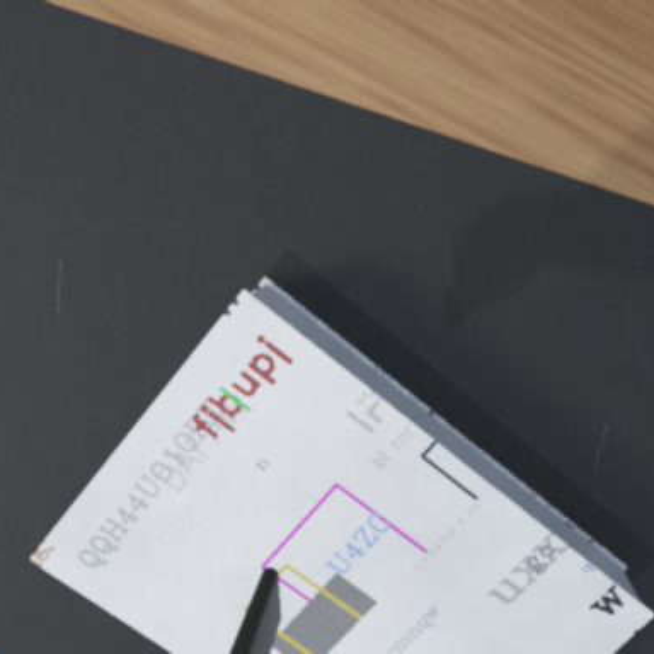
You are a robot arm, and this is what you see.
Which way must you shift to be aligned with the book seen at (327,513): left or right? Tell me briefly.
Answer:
Left, I think.
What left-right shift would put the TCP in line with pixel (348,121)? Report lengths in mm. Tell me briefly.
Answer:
Best guess: 34 mm left.
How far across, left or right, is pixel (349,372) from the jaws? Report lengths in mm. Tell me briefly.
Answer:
Should be 33 mm left.
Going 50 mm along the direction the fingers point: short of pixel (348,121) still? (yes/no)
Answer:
yes
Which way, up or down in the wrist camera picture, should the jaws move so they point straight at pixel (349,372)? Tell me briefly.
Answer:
Up, in the image.
